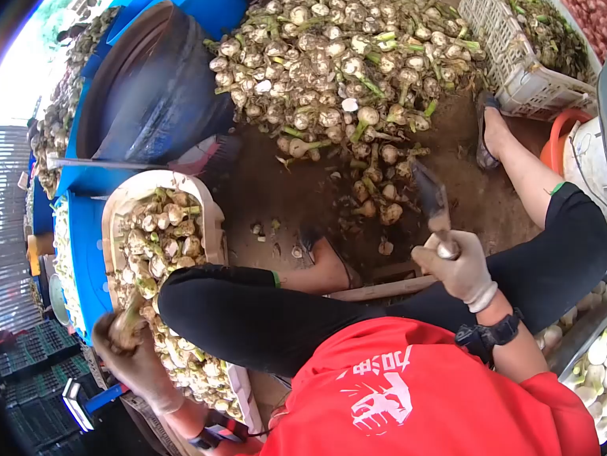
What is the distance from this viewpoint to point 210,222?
0.518 m

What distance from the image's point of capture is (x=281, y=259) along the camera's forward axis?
75.8cm

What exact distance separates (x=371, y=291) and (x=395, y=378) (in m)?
0.285

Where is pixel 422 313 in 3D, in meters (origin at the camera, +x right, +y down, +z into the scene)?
(0.234, 0.171, 0.420)

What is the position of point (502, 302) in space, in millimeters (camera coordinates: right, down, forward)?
(253, 96, 223)

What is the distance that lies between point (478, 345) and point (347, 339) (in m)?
0.198

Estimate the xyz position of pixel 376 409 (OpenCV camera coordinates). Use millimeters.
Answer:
(63, 172, 174)

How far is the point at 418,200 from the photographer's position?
608 millimetres

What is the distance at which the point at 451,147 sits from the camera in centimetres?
56.7

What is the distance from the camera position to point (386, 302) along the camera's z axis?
1.601 feet

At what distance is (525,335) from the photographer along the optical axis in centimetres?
19.7

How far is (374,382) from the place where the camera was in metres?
0.212

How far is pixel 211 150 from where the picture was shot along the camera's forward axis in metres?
0.718

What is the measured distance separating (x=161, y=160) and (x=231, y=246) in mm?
381

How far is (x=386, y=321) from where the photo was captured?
1.089 feet

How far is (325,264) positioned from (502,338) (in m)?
0.425

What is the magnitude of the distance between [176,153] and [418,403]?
0.806 m

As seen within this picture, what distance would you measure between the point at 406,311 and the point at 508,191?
0.483 meters
